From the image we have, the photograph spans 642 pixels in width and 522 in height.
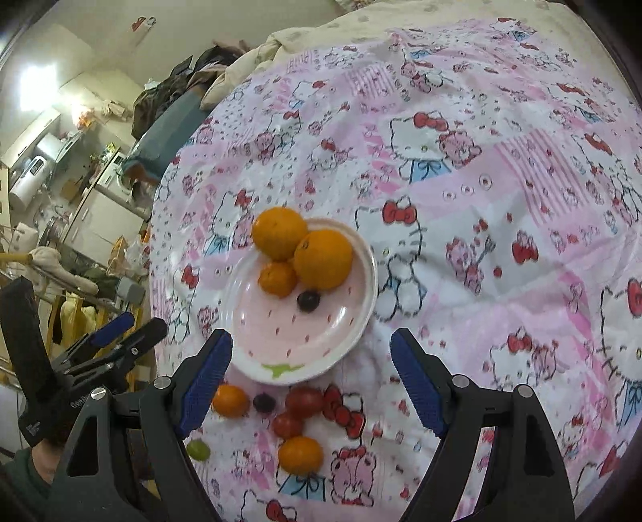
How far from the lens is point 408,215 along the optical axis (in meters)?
0.240

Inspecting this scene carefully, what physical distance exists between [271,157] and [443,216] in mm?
336

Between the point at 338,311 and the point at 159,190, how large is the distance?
0.492m

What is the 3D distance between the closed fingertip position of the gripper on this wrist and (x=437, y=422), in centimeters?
8.0

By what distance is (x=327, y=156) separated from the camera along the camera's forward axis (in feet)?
1.111

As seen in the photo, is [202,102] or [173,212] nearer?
[173,212]

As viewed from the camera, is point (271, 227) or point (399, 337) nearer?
point (399, 337)

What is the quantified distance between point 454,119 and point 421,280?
22.8 centimetres

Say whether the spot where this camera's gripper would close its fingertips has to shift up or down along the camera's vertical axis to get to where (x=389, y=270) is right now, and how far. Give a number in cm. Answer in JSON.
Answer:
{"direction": "up", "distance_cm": 3.3}

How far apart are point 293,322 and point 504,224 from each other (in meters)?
0.244

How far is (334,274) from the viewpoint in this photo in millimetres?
242

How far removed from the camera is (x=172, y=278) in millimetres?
399

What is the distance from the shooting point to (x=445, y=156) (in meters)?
0.240

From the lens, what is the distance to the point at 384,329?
21.0 cm

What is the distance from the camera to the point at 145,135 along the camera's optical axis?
46.8 cm

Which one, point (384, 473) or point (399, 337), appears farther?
point (384, 473)

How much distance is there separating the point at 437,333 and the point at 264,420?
0.203 meters

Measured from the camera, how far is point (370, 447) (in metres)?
0.168

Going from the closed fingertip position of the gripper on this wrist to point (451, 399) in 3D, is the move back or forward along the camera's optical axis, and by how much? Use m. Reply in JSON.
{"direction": "back", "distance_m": 0.064}

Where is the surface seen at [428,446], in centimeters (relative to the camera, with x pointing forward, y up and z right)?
(14.0, -14.1, 9.2)

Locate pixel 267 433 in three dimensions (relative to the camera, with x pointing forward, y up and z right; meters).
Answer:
(0.225, -0.182, -0.048)

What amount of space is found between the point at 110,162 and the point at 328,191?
297.4cm

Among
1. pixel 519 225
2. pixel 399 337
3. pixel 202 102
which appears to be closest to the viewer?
pixel 399 337

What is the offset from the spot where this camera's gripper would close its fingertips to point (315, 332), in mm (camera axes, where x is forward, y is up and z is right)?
(125, -32, 3)

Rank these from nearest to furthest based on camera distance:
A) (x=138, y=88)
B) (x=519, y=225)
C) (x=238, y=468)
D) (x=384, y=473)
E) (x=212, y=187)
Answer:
(x=384, y=473)
(x=519, y=225)
(x=238, y=468)
(x=212, y=187)
(x=138, y=88)

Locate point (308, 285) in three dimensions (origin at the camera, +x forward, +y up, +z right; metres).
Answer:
(0.262, -0.019, -0.003)

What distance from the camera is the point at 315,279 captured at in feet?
0.808
